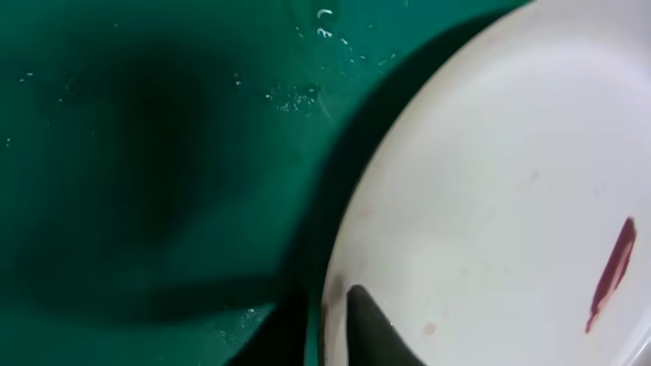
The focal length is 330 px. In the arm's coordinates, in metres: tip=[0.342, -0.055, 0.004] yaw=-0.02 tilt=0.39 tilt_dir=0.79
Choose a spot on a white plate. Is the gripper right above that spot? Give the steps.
White plate: at (509, 183)
Going straight down, the gripper lands at: (320, 293)
Gap right in the image ≈ 0.068 m
Gap up in the image ≈ 0.031 m
Image right, in the arm's axes = (cos(yaw), sin(yaw)) = (cos(-0.02), sin(-0.02)) = (1.000, -0.020)
Image up, in the arm's axes = (-sin(yaw), cos(yaw)) = (0.020, 1.000)
Move = gap right × image right + gap up × image up = 0.068 × (1.000, -0.020) + 0.031 × (0.020, 1.000) = (0.069, 0.030) m
Goal = tip + move = (0.342, -0.055) + (0.069, 0.030) = (0.411, -0.025) m
Length of the move = √(0.069² + 0.030²) = 0.075 m
Lined up (within 0.02 m)? 0.075 ≥ 0.02, so no
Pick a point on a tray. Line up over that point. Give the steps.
Tray: at (488, 193)
Going straight down, the gripper lands at: (320, 293)
Gap right in the image ≈ 0.059 m
Gap up in the image ≈ 0.028 m
Image right, in the arm's axes = (cos(yaw), sin(yaw)) = (cos(-0.02), sin(-0.02)) = (1.000, -0.020)
Image up, in the arm's axes = (-sin(yaw), cos(yaw)) = (0.020, 1.000)
Move = gap right × image right + gap up × image up = 0.059 × (1.000, -0.020) + 0.028 × (0.020, 1.000) = (0.060, 0.027) m
Goal = tip + move = (0.342, -0.055) + (0.060, 0.027) = (0.402, -0.028) m
Length of the move = √(0.060² + 0.027²) = 0.066 m
Already lined up (within 0.02 m)? 0.066 ≥ 0.02, so no
